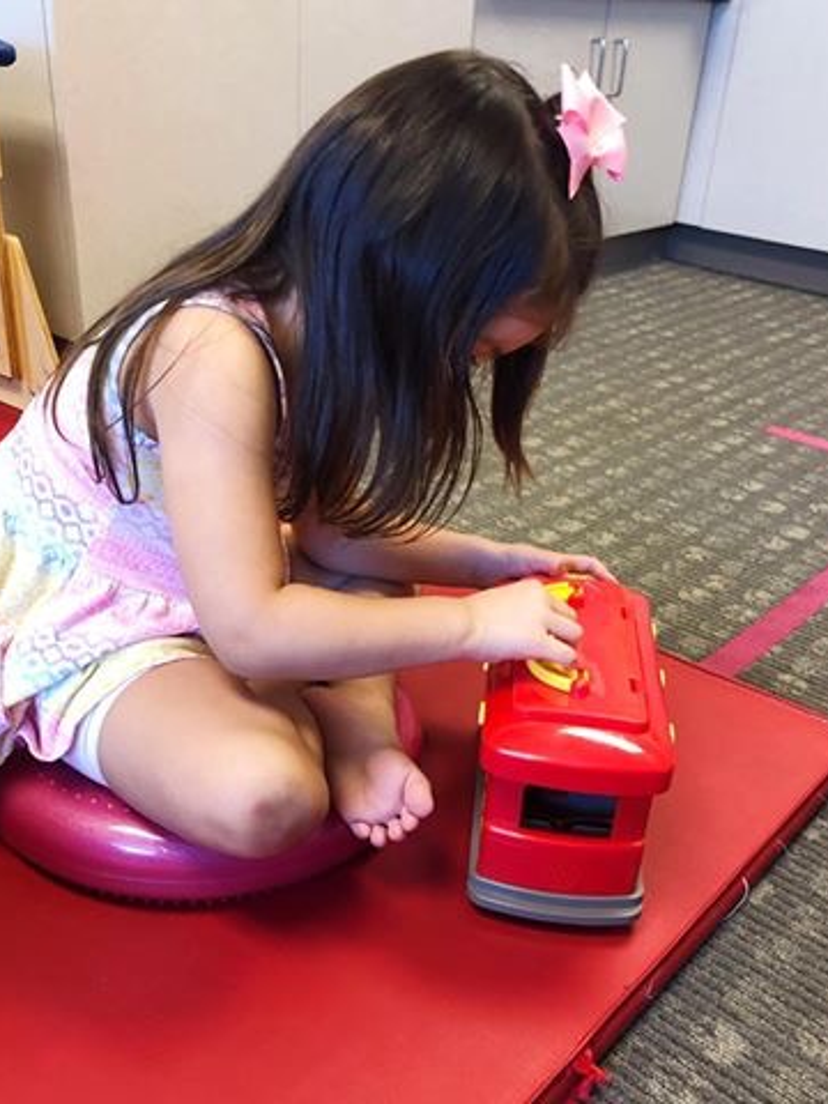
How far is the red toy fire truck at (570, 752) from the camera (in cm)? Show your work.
Edges: (587, 579), (563, 926)
Real size ≈ 22.6 cm
Size in pixels = √((587 - 563)² + (926 - 579)²) = 348 px
Focal length ≈ 1150 px
Depth = focal length · real size / size in pixels = 1150 · 22.6 / 348 = 74.7 cm
